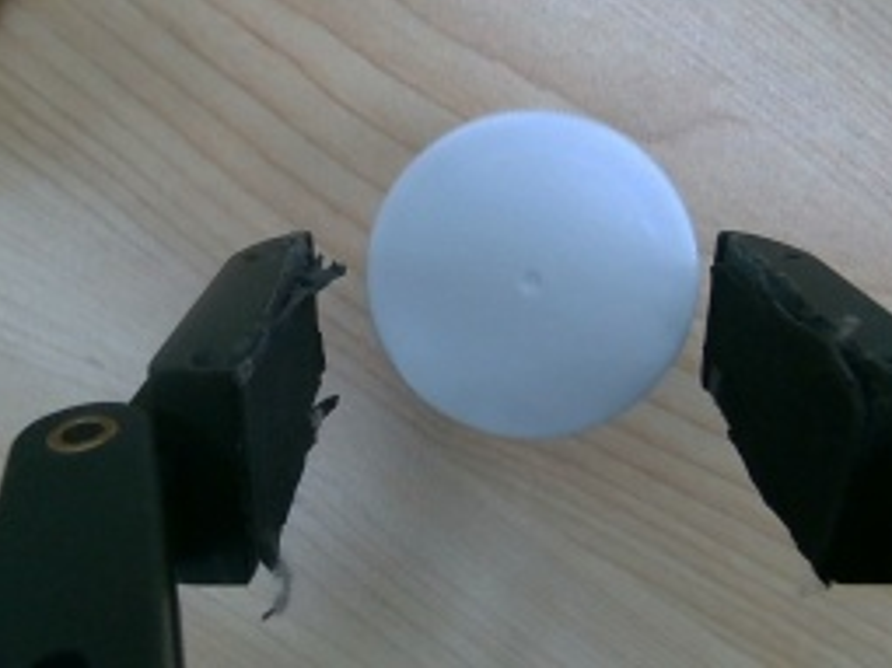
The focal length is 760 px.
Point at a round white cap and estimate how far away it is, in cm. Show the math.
Position in the image: (533, 264)
Endpoints: (369, 274), (697, 274)
Apparent size = 697 − 369 = 328 px
Physical size ≈ 4.1 cm
Depth = focal length × physical size ÷ apparent size = 760 × 4.1 ÷ 328 = 9.5 cm
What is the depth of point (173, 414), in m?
0.071
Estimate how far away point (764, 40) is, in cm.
13.6
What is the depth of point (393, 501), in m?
0.153
